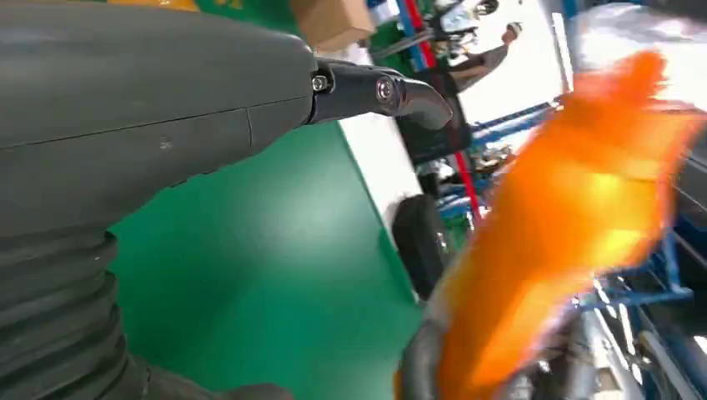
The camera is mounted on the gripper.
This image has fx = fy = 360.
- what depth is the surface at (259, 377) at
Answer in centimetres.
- 37.5 centimetres
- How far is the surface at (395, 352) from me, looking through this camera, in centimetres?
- 69.6 centimetres
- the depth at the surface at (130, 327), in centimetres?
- 27.4 centimetres
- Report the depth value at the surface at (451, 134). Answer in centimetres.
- 163.7 centimetres
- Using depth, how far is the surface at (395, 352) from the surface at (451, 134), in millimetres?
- 1170 millimetres
